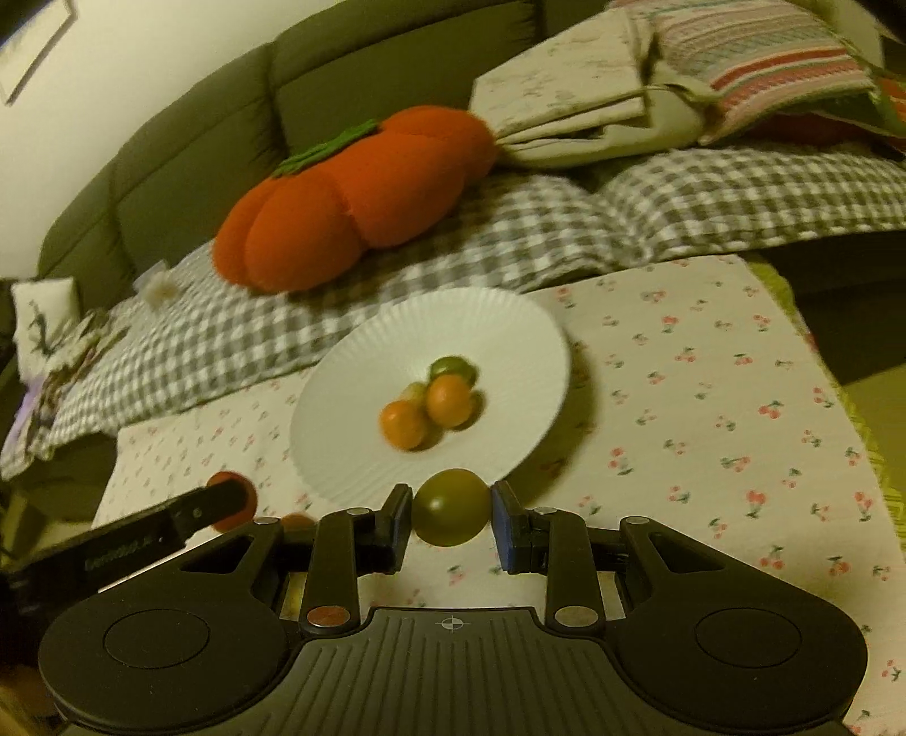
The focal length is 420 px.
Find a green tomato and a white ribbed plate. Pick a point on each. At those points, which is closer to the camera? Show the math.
Green tomato: pixel (451, 507), depth ≈ 13.1 cm
White ribbed plate: pixel (517, 346), depth ≈ 30.6 cm
Depths: 13.1 < 30.6
Closer: green tomato
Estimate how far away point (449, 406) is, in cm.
28.6
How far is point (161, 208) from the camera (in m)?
0.803
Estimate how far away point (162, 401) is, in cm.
46.0
